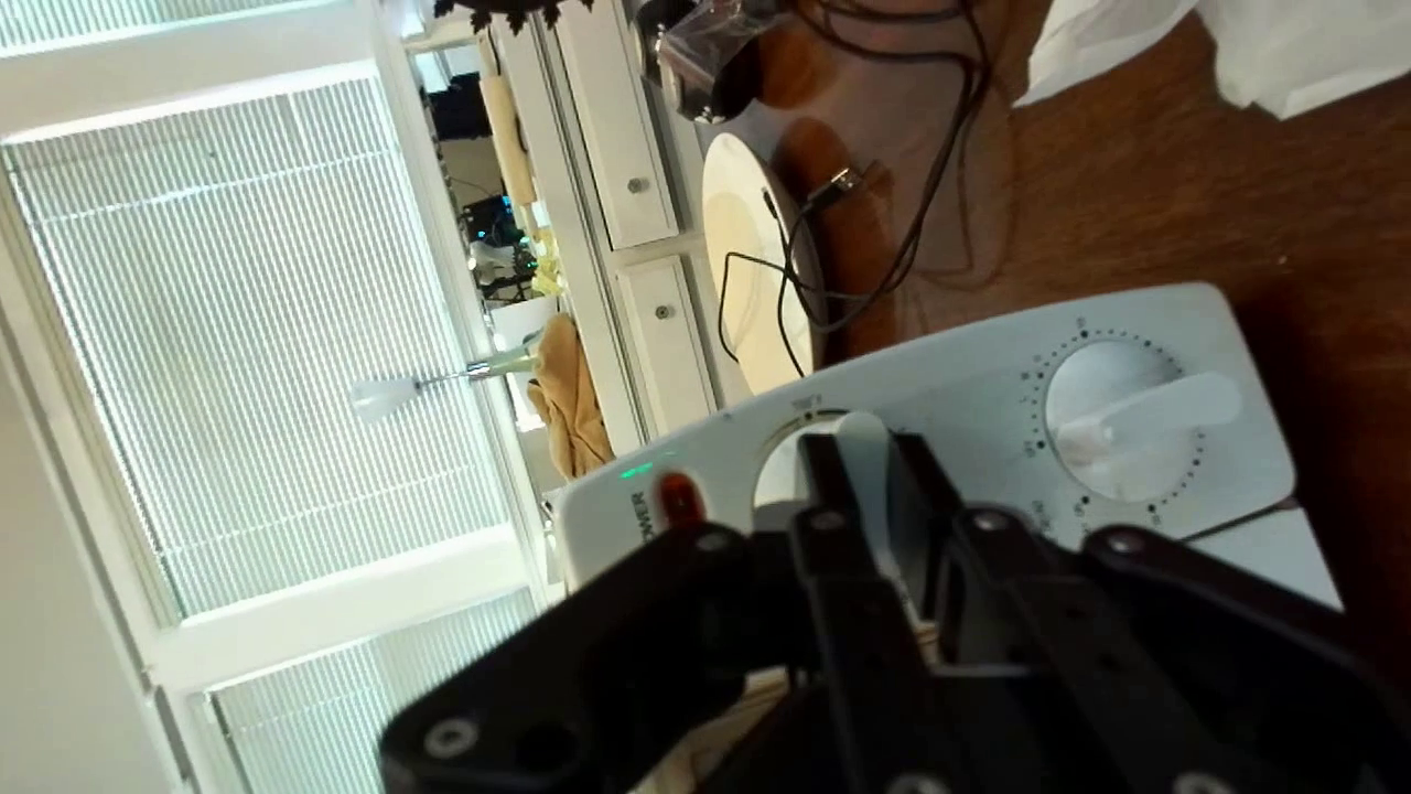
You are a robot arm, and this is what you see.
<question>To pick up the pale round knob at pixel (1129,409), how wide is it across, in centimetres?</question>
<answer>3.9 cm</answer>
<question>Distance between the white tissue at pixel (1310,51) and the pale round knob at pixel (1129,409) please
Report lengths in centimetres.</question>
<answer>8.3 cm</answer>
<question>Can you tell how far the white tissue at pixel (1310,51) is from the camera, in centimetres?</question>
<answer>17.1 cm</answer>
